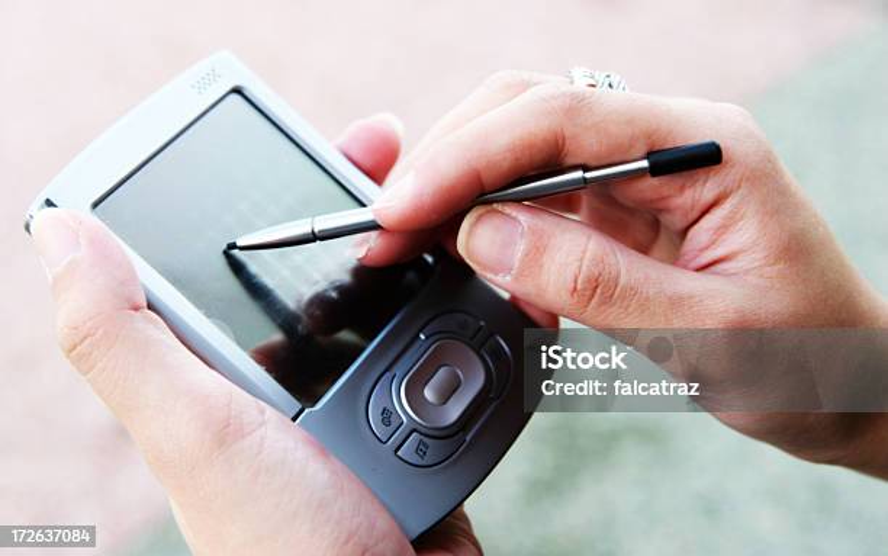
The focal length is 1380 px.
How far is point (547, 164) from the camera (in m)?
0.273
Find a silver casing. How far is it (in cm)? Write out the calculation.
Pixel: (375, 362)
Endpoints: (122, 118), (488, 471)
Size in pixels = sqrt((488 - 122)^2 + (471 - 118)^2) = 508 px
Real size ≈ 10.6 cm
Distance = focal length * real size / size in pixels = 1380 * 10.6 / 508 = 28.8 cm
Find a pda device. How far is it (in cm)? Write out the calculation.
Pixel: (305, 301)
Endpoints: (126, 118), (492, 466)
Size in pixels = sqrt((492 - 126)^2 + (466 - 118)^2) = 505 px
Real size ≈ 10.7 cm
Distance = focal length * real size / size in pixels = 1380 * 10.7 / 505 = 29.2 cm
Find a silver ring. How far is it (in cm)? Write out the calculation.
Pixel: (597, 79)
Endpoints: (568, 74), (627, 86)
Size in pixels = sqrt((627 - 568)^2 + (86 - 74)^2) = 60 px
Real size ≈ 1.3 cm
Distance = focal length * real size / size in pixels = 1380 * 1.3 / 60 = 29.9 cm
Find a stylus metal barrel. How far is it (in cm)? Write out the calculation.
Pixel: (510, 193)
Endpoints: (231, 246), (718, 150)
Size in pixels = sqrt((718 - 231)^2 + (246 - 150)^2) = 496 px
Real size ≈ 9.7 cm
Distance = focal length * real size / size in pixels = 1380 * 9.7 / 496 = 27.0 cm
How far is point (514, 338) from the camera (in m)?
0.303
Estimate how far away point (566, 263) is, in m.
0.262
